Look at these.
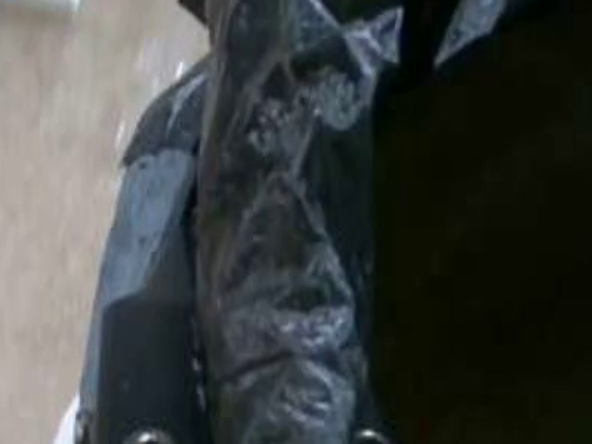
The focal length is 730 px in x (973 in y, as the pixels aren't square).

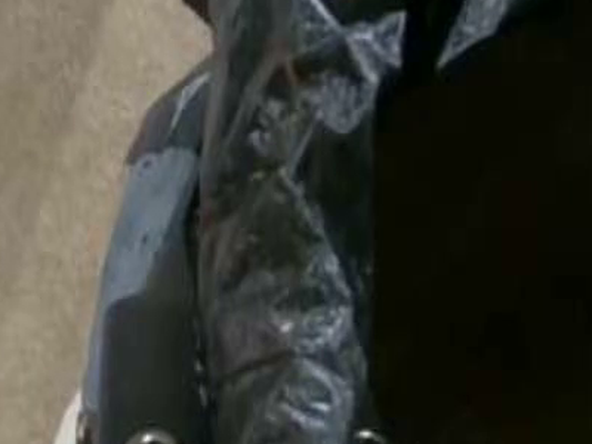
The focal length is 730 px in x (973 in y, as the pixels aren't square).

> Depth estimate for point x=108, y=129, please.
0.675m
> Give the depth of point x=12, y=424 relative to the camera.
0.516m
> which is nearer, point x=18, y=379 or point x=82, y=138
point x=18, y=379
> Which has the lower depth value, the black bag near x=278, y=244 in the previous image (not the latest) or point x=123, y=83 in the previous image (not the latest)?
the black bag near x=278, y=244 in the previous image (not the latest)
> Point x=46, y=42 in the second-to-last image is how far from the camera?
0.678m
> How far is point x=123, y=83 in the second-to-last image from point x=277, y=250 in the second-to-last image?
0.601m
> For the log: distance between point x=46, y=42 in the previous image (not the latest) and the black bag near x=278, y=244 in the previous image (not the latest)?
0.633m
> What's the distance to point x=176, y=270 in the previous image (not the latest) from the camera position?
0.121m
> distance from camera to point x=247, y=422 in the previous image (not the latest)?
0.100m
